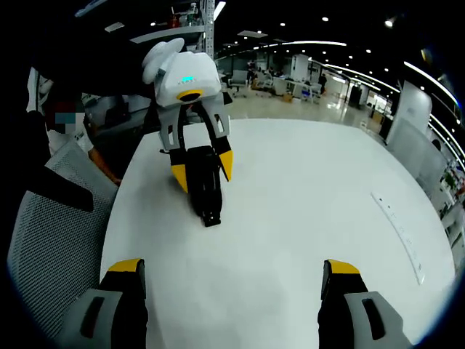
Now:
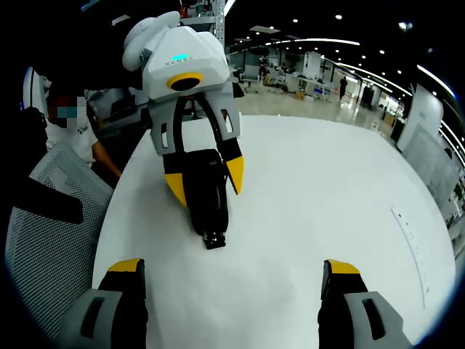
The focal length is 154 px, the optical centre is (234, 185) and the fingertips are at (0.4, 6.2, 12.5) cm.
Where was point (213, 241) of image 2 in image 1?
[211, 219]
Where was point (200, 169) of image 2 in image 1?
[198, 160]
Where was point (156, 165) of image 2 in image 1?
[155, 165]
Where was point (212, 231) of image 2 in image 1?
[209, 211]
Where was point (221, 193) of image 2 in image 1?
[216, 177]
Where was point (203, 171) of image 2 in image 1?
[201, 161]
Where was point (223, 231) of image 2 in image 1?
[218, 210]
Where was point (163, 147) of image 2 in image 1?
[170, 144]
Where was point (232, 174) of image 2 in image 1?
[224, 164]
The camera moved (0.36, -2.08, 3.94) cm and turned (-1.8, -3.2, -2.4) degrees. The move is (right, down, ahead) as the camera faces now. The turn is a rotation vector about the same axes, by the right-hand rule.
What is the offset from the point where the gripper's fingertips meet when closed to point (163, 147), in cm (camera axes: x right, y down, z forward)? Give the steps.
Same point in image 1: (170, 144)
Lens distortion: small
With the camera's turn undone = (170, 144) rotated by (1.8, 3.2, 2.4) degrees = (181, 137)
Parallax in x = 181 − 163 = 18 px
Pixels from centre = 181 − 234 = -53 px
Depth = (focal length × move right − pixels from centre × move ahead) ÷ parallax = (154 × 0.36 − (-53) × 3.94) ÷ 18 = (55.44 − (-208.82)) ÷ 18 = 264.26 ÷ 18 = 14.7 cm
Right of the camera ≈ -7.5 cm
Down from the camera ≈ -4.1 cm
From the fingertips = (right, down, depth) − fingertips = (-7.5, -4.1, 14.7) − (0.4, 6.2, 12.5) = (-7.9, -10.3, 2.2) cm
Between the fingers? no
